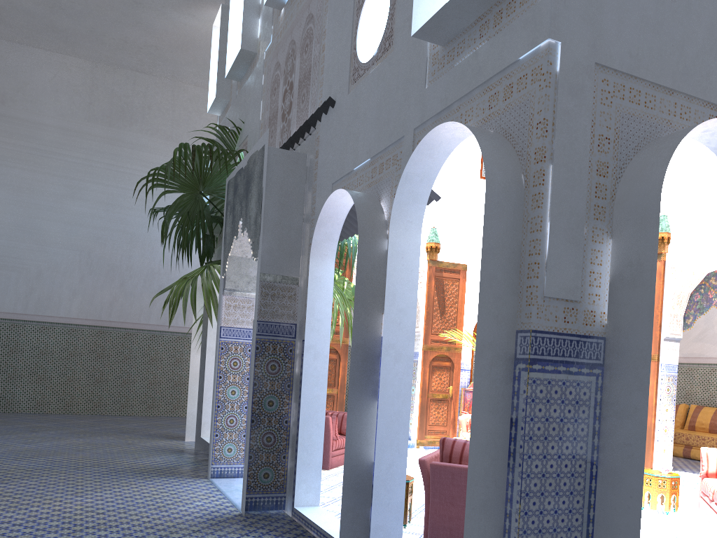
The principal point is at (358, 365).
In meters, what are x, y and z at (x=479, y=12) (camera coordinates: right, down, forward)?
(0.44, -1.27, 2.21)

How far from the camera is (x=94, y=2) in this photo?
7.47 meters

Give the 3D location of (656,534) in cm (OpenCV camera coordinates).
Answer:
(210, 119, 433)

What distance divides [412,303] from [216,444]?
9.25 feet

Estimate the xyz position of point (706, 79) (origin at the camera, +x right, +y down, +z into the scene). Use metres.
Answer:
(1.22, -1.00, 2.15)

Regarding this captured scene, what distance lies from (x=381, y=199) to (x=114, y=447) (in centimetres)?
444

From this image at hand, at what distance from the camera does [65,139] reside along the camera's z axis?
29.1 feet

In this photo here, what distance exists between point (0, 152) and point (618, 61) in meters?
9.01

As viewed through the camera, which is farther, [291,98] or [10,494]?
[291,98]

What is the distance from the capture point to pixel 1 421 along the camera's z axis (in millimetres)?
7658

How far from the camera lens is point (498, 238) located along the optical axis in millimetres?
1902

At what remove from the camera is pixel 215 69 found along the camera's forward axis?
6.86 metres

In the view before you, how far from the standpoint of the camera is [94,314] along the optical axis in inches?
358

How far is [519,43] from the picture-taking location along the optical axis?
1.99 m

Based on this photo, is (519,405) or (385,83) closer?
(519,405)

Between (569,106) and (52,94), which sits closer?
(569,106)

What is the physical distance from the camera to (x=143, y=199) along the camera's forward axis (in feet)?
30.6

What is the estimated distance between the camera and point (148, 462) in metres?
5.41

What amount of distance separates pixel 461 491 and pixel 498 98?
6.73 ft

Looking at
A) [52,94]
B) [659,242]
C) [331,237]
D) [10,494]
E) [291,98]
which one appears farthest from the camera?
[52,94]

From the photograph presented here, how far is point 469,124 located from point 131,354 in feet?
26.5

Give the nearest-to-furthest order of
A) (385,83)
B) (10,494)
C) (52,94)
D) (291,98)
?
1. (385,83)
2. (10,494)
3. (291,98)
4. (52,94)

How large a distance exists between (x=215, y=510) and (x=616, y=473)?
265 cm
